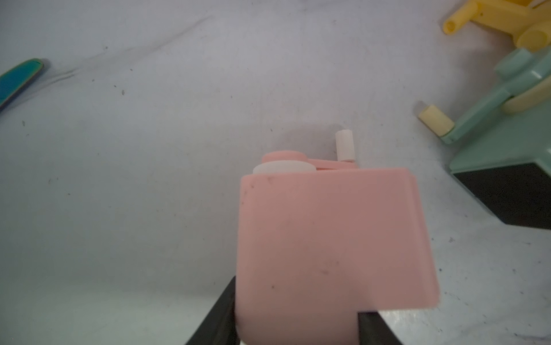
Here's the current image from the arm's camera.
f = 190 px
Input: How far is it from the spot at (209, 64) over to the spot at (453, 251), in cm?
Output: Around 19.8 centimetres.
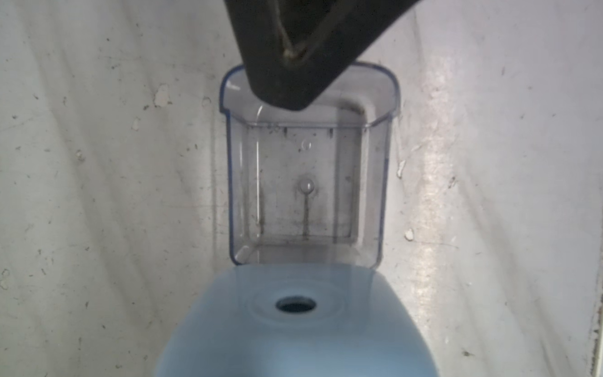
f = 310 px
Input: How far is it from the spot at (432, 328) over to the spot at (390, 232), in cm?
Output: Around 4.1 centimetres.
